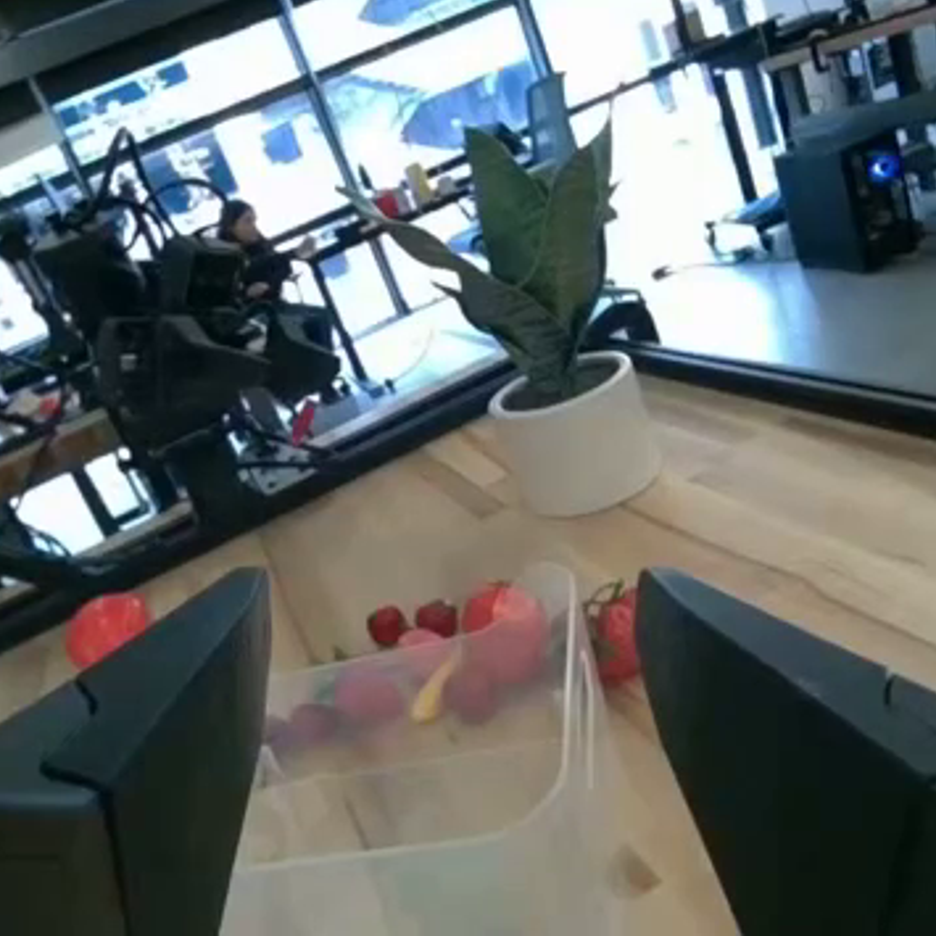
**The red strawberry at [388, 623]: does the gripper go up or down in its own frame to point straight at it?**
down

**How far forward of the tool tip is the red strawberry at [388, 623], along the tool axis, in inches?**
12.9 inches

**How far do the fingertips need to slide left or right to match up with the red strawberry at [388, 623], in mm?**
13 millimeters left

